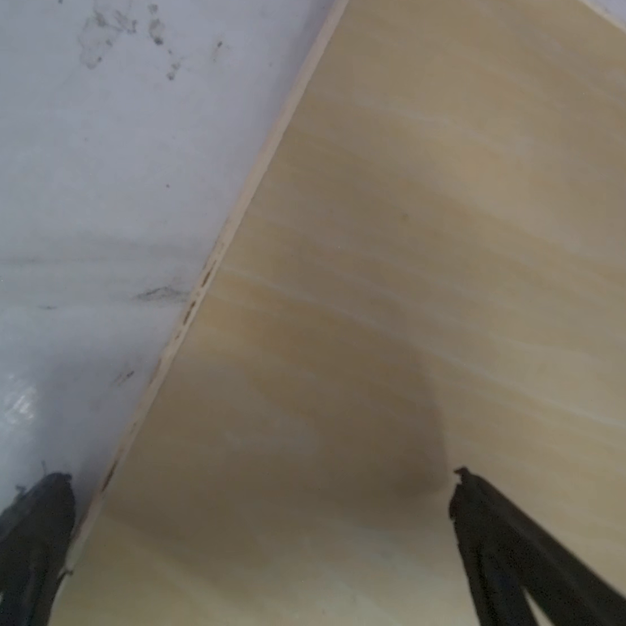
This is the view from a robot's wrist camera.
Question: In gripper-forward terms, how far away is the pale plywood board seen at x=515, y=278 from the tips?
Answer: ~1.6in.

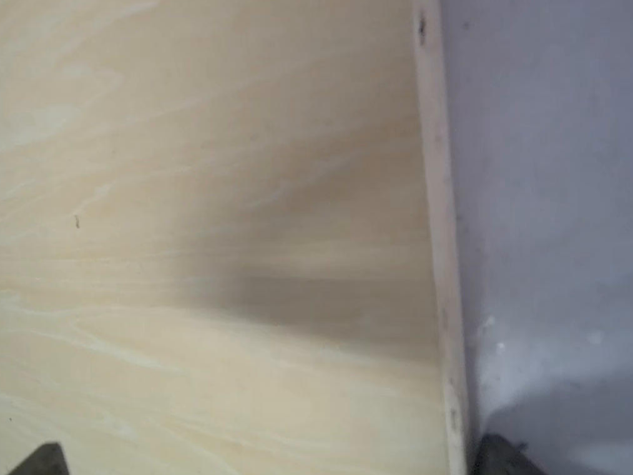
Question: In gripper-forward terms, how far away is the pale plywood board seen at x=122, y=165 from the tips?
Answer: ~2.4in.

